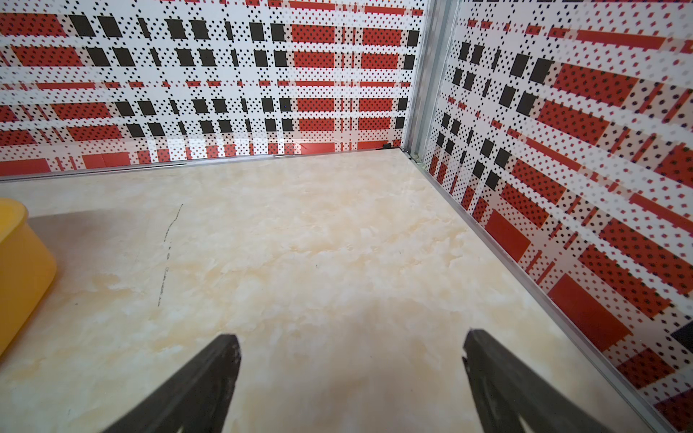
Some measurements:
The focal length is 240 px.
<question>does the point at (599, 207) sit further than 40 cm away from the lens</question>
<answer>No</answer>
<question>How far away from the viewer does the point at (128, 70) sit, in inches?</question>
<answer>About 14.2 in</answer>
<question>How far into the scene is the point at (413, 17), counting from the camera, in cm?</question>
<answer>About 40.7 cm</answer>
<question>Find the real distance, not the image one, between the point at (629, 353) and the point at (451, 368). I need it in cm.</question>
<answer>About 18.3 cm</answer>
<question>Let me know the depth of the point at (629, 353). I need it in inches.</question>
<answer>About 9.0 in</answer>
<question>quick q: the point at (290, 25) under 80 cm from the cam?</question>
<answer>Yes</answer>
